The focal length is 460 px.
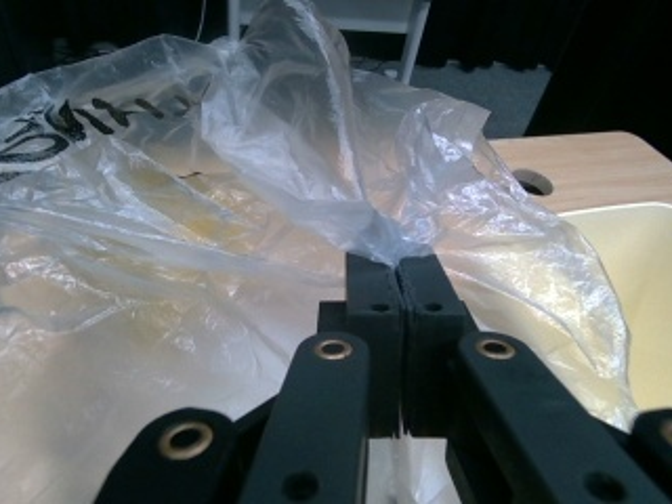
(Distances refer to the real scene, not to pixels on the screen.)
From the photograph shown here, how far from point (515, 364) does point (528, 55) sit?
2.713 meters

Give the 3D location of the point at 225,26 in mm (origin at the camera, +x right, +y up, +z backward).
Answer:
(-428, 878, -1760)

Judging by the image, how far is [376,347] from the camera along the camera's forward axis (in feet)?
0.269

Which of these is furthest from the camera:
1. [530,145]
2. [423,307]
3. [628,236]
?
[530,145]

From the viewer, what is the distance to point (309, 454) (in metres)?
0.053

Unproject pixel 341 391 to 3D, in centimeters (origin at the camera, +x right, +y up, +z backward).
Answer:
(0.1, -2.0, -6.4)

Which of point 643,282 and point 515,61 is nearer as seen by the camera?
point 643,282

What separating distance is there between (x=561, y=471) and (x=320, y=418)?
0.093 ft

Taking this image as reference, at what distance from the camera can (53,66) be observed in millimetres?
1618

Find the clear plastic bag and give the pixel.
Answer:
(213,200)

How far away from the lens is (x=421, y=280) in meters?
0.092

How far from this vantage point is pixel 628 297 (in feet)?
0.966

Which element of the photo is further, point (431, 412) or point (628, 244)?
point (628, 244)

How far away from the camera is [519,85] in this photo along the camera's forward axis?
7.593 feet

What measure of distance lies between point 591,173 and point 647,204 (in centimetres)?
33.8

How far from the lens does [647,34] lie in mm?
1256

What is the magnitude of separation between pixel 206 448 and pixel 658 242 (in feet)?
0.983

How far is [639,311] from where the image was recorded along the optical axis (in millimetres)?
294
